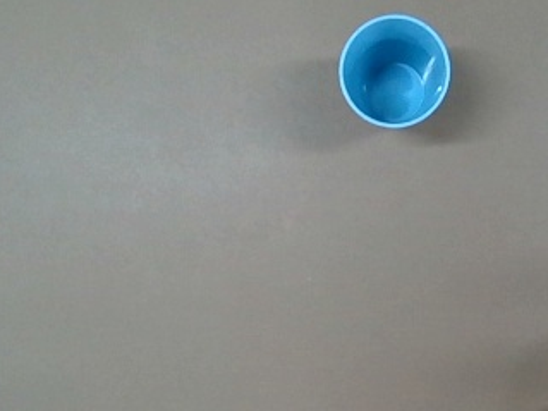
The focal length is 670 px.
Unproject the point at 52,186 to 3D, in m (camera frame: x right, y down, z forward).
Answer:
(-0.204, -0.015, 0.666)

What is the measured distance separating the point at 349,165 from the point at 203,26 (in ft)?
0.596

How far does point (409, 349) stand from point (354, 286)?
0.080 metres

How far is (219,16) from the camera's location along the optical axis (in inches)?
25.02

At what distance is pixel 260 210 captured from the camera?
632 millimetres

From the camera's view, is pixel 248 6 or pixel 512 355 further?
pixel 248 6

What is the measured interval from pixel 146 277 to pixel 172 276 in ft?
0.082

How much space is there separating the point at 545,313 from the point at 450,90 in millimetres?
224

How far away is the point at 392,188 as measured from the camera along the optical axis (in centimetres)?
61.0

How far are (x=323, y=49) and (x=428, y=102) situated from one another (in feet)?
0.372

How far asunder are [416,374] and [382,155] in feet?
0.681

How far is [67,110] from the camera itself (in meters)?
0.662

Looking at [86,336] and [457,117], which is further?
[86,336]

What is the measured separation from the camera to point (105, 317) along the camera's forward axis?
0.660m

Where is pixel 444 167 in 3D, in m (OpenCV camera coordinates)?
(0.156, -0.035, 0.602)

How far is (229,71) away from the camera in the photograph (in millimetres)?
635

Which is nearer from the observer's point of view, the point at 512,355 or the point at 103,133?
the point at 512,355

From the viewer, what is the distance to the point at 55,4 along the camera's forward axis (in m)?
0.661

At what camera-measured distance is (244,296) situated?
63.6 cm

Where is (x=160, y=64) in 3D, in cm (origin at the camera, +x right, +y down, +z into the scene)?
(-10.0, -12.6, 64.6)

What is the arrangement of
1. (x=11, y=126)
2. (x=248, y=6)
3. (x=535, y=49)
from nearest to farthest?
(x=535, y=49)
(x=248, y=6)
(x=11, y=126)

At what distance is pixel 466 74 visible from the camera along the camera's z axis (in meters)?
0.597

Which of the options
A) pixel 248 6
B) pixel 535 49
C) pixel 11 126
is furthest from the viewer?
pixel 11 126
